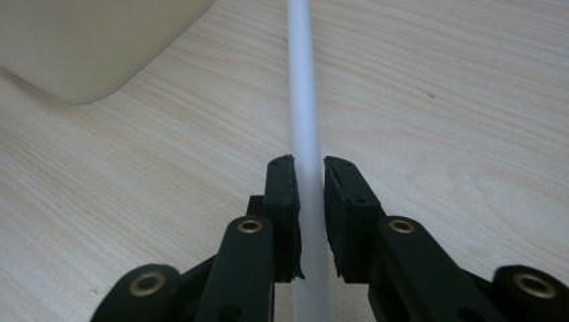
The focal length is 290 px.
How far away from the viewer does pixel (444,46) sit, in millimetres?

Approximately 189 millimetres.

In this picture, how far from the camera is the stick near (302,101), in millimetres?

Approximately 127 millimetres.

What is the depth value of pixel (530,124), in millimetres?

Approximately 159 millimetres.

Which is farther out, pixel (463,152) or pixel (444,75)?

Pixel (444,75).

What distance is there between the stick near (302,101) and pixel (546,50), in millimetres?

Approximately 175 millimetres.

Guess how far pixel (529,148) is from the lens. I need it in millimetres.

Approximately 152 millimetres.

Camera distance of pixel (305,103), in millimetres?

Approximately 126 millimetres.

